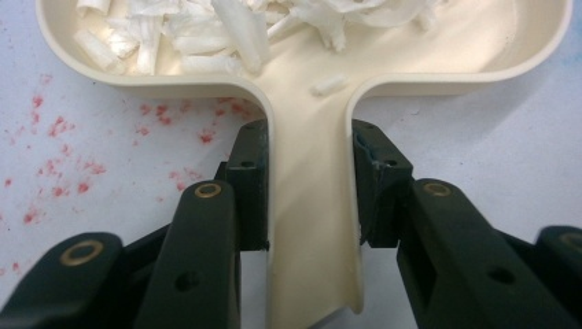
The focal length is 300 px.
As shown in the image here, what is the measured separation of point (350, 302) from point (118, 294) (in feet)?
0.219

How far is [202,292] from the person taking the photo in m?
0.048

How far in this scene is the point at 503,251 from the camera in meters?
0.055

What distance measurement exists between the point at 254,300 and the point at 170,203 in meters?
0.049

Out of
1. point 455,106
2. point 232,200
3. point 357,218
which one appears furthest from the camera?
point 455,106

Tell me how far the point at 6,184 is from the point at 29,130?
2.3 cm

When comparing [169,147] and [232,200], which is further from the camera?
[169,147]

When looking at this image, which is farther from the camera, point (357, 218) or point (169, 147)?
point (169, 147)

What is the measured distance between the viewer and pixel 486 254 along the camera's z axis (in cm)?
5.5

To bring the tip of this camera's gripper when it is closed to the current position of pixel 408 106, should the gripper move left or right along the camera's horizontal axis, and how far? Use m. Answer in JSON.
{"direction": "right", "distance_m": 0.041}

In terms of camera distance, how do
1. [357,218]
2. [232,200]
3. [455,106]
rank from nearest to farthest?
[232,200], [357,218], [455,106]

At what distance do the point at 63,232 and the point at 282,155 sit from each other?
0.305 ft

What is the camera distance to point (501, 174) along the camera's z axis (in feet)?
0.371

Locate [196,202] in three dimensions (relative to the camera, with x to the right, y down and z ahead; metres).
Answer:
(-0.022, 0.009, 0.070)

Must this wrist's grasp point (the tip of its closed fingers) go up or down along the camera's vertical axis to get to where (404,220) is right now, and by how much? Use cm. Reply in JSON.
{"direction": "down", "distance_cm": 1.9}

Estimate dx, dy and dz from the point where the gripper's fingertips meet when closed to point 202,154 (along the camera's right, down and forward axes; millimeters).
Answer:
(-39, 1, 9)

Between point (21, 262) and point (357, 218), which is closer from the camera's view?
point (357, 218)

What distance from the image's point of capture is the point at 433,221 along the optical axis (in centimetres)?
6.3

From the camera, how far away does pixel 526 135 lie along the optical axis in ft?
0.374

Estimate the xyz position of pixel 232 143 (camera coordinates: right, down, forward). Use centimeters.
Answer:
(-2.3, -0.8, 11.7)

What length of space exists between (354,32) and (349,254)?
0.252ft

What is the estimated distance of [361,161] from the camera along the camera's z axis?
0.281 feet

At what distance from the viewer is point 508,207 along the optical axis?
0.367ft

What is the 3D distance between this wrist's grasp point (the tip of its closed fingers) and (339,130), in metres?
0.015

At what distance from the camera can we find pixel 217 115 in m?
0.118

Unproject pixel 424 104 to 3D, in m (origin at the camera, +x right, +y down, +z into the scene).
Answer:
(0.052, -0.024, 0.116)

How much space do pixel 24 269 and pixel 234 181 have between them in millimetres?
106
